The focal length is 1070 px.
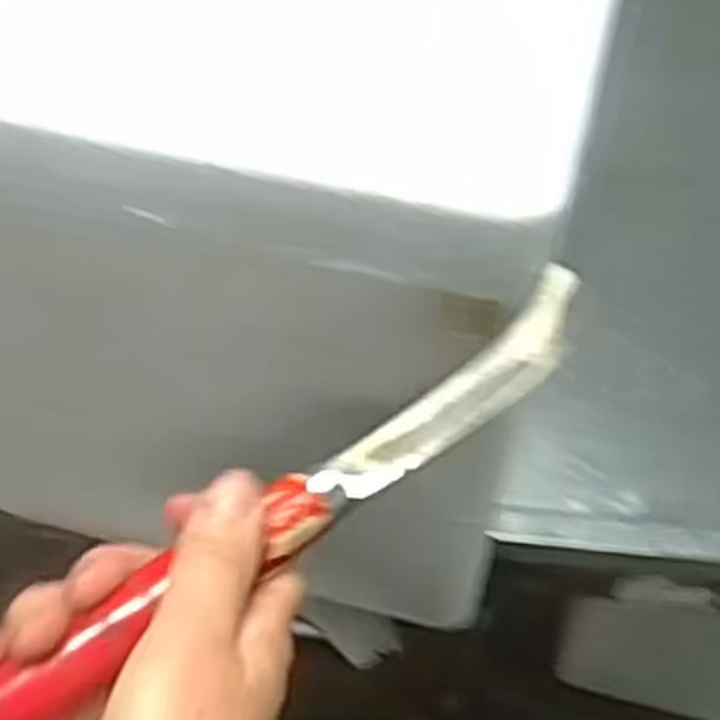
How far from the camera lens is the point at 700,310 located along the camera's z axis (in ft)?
2.534

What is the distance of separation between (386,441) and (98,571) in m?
0.097

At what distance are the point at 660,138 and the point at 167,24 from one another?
1.228 ft

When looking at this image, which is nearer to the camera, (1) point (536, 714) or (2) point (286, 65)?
(2) point (286, 65)

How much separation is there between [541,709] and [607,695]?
2.65 inches

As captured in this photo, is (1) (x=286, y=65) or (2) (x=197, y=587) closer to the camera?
(2) (x=197, y=587)

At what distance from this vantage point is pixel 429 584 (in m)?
0.548

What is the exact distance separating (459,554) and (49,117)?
1.407ft

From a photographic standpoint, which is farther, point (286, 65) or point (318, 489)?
point (286, 65)

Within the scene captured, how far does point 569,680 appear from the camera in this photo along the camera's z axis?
0.918 metres

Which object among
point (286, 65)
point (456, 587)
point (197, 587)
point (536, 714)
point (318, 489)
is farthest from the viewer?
point (536, 714)

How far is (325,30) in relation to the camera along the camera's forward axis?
75.9cm

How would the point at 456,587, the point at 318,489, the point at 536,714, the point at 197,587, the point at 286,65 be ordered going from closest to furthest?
the point at 197,587 < the point at 318,489 < the point at 456,587 < the point at 286,65 < the point at 536,714

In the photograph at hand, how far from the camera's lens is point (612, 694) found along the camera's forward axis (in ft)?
2.984

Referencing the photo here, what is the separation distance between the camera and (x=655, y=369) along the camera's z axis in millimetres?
757

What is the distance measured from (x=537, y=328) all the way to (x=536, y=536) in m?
0.301

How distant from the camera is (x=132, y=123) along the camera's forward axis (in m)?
0.774

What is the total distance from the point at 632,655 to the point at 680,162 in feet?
1.279

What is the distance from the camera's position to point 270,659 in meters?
0.279

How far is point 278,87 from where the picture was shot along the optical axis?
769 millimetres

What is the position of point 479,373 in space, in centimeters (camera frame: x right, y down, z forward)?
(3.8, 0.4, 34.7)

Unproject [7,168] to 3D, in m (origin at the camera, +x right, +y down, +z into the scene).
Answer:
(-0.248, -0.134, 0.747)

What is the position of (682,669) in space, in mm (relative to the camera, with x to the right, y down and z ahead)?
(255, 246, 859)
